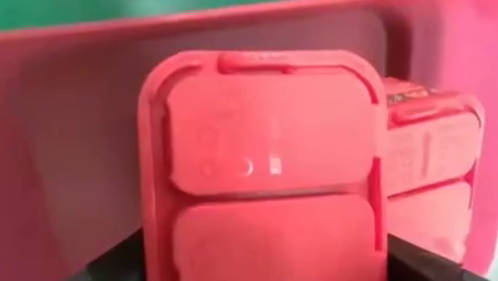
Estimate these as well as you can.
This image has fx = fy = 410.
Distance from the fingertips to the magenta packet at (263,213): 0.039 m.
